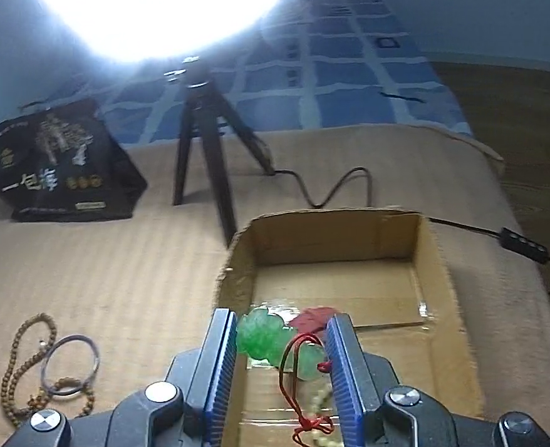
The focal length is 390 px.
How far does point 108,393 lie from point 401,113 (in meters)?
0.57

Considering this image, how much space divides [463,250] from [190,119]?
31.9 cm

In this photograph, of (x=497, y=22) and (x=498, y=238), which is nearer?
(x=498, y=238)

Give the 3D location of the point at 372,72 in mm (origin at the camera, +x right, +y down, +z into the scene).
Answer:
(199, -308, 729)

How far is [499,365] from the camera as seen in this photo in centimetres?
27.8

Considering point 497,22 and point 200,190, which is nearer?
point 200,190

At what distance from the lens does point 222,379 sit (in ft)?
0.30

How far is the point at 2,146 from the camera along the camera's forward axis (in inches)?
17.17

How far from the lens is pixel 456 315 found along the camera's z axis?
9.95 inches

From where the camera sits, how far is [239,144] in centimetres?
55.5

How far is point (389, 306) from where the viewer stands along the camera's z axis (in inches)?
13.00

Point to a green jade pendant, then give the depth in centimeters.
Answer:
[264, 337], 12.0 centimeters

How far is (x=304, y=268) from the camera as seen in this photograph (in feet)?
1.23

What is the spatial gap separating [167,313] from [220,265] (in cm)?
7.6

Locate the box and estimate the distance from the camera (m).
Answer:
[443,287], 0.284 m

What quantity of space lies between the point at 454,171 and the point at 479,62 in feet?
4.59

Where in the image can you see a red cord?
(307, 421)

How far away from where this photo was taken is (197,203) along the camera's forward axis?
1.565ft

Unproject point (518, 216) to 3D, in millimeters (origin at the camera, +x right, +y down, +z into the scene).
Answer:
(617, -17, 835)

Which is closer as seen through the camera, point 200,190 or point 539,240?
point 200,190
